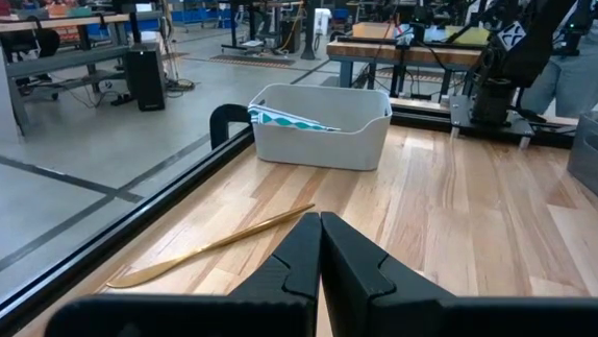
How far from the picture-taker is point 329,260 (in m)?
0.085

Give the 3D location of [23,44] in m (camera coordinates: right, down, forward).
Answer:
(-2.287, -1.029, 2.726)

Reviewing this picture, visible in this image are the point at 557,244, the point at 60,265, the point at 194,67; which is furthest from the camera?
the point at 194,67

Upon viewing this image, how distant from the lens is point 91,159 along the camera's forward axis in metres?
2.361

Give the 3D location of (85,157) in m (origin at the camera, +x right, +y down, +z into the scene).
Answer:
(-1.543, -0.083, 2.394)

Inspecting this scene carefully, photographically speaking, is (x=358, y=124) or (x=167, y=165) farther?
(x=167, y=165)

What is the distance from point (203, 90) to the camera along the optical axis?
154.21 inches

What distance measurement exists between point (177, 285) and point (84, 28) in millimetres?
3848

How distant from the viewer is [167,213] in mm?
379

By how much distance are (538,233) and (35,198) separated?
7.772 feet

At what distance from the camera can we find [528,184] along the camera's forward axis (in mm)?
455

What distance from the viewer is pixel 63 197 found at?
1926 mm

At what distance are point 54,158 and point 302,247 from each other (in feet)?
9.502

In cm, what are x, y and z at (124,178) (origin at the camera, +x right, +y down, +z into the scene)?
(-111.6, 6.7, 212.5)

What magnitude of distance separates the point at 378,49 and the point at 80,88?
362.8 cm

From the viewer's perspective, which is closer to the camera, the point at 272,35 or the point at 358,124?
the point at 358,124

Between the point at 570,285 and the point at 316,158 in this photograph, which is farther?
the point at 316,158

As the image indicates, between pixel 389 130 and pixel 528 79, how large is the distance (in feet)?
0.748

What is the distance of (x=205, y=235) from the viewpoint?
1.139 ft

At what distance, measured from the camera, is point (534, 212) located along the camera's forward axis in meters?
0.395

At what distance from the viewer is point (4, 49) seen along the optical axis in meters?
2.704

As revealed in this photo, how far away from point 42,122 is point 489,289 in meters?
3.721

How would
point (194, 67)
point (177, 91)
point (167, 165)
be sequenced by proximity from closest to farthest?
point (167, 165), point (177, 91), point (194, 67)
